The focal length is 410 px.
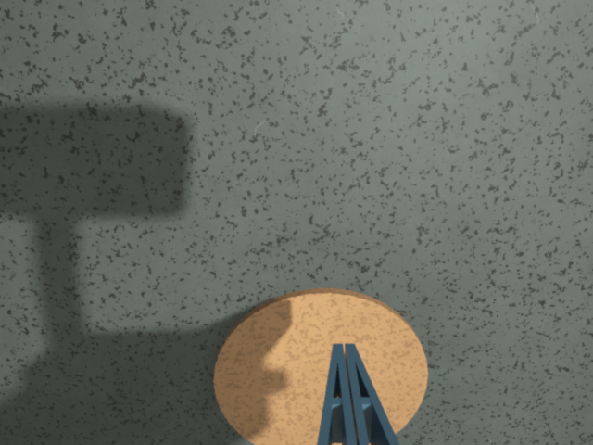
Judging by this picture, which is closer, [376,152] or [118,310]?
[376,152]

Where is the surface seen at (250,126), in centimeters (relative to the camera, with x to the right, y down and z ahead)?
(-1.7, -3.5, 14.9)

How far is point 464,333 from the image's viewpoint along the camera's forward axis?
0.185 m

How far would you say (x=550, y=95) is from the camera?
14.7cm

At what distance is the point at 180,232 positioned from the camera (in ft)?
0.539

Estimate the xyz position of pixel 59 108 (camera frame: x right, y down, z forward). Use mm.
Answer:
(-84, -40, 145)

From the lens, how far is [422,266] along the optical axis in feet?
0.564

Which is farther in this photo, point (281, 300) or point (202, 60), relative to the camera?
point (281, 300)

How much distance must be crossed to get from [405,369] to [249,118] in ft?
0.427

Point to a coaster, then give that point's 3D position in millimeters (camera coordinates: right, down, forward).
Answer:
(296, 358), at (0, 61, 184)

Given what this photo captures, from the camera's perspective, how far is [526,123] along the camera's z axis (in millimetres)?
150

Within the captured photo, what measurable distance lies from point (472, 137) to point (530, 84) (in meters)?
0.026

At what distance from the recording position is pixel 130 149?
0.151 metres

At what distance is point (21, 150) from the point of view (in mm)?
151

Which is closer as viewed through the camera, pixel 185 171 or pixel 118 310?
pixel 185 171

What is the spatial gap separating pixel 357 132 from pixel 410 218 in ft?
0.136

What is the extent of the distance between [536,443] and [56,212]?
0.830ft

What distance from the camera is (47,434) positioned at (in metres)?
0.204
